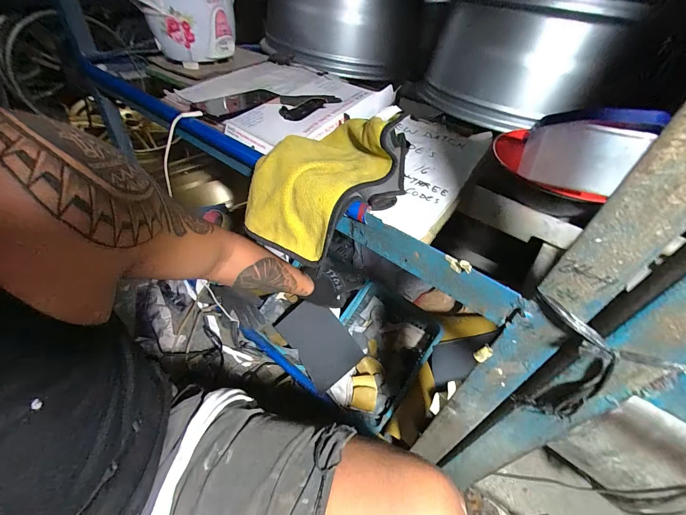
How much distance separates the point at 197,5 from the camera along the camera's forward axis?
2.024 ft

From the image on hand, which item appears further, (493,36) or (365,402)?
(365,402)

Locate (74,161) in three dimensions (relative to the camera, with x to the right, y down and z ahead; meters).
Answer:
(-0.150, -0.054, 0.171)

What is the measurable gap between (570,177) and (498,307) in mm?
170

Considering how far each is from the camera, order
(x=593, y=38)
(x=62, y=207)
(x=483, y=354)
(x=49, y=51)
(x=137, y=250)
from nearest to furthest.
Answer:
(x=62, y=207)
(x=137, y=250)
(x=483, y=354)
(x=593, y=38)
(x=49, y=51)

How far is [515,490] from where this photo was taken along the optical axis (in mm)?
764

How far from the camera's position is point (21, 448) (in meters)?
0.181

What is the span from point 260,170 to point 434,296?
3.109 feet

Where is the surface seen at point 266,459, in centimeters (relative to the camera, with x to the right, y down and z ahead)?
(-9.1, 24.0, 36.3)

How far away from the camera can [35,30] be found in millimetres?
1389

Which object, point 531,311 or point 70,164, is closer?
point 70,164

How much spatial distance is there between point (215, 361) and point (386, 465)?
2.308 ft

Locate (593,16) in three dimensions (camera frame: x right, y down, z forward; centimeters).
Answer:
(43.4, -41.8, 53.0)

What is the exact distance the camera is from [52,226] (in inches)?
6.40

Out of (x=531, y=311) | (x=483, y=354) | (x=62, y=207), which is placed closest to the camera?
(x=62, y=207)

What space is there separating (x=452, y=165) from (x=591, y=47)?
16.02 inches

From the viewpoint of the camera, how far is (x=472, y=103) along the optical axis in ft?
2.241

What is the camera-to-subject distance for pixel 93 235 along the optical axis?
0.182 metres

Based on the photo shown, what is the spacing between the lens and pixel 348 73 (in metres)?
0.839

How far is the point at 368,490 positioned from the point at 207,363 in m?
0.710

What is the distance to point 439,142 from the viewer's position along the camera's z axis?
514mm

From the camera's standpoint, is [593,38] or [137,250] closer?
[137,250]

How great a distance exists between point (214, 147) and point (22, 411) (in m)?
0.396
